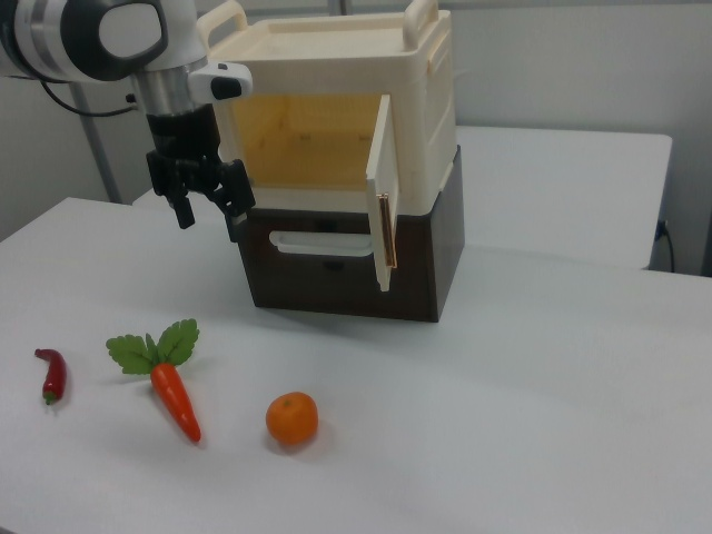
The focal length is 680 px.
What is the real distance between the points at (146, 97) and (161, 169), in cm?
13.2
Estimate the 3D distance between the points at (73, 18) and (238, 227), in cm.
29.5
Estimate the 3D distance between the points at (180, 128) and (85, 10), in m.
0.169
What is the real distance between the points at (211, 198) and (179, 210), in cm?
8.8
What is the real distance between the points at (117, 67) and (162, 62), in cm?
7.2
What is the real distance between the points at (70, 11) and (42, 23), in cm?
3.5
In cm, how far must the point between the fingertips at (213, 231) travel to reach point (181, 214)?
4.9
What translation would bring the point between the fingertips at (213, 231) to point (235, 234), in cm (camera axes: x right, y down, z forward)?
3.5, 0.5, -3.7
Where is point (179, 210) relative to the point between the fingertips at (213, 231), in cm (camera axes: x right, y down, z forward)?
-4.4, -2.7, 0.5
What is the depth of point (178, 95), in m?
0.728
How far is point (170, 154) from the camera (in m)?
0.768
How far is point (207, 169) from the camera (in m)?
0.785
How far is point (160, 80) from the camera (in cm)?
71.7
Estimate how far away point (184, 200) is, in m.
0.868
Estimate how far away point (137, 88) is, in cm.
73.3
